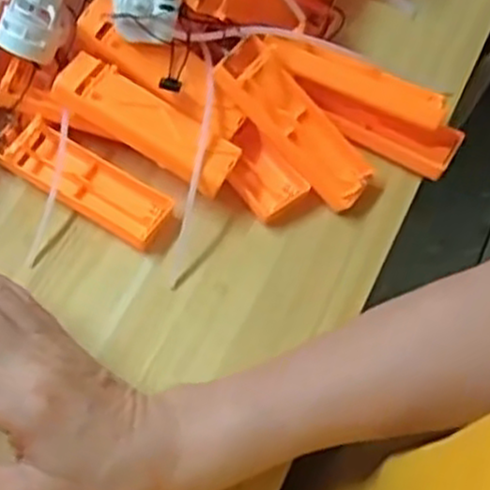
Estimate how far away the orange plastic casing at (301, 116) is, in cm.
42.8
